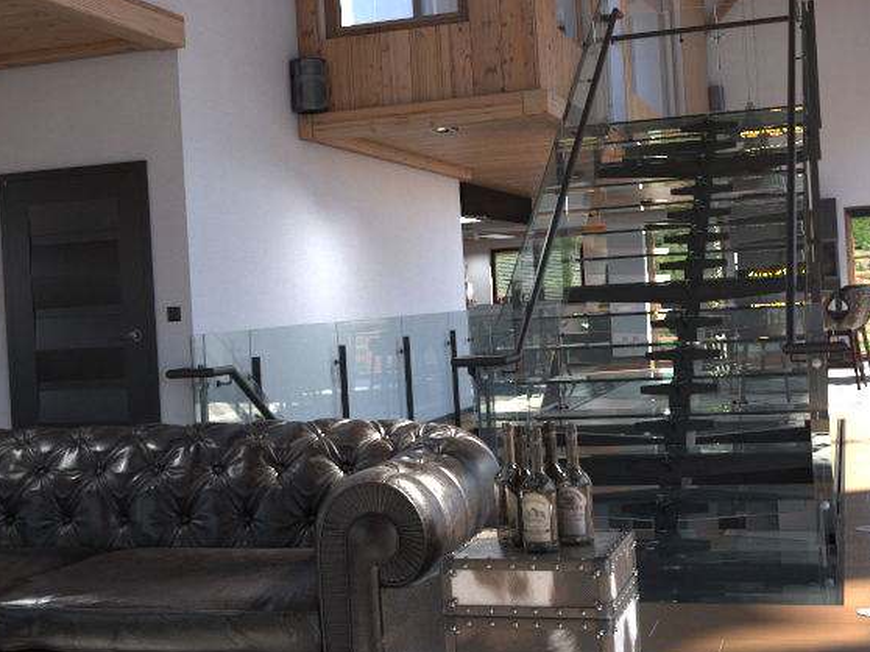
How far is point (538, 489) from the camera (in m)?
3.187
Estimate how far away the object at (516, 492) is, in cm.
332.6
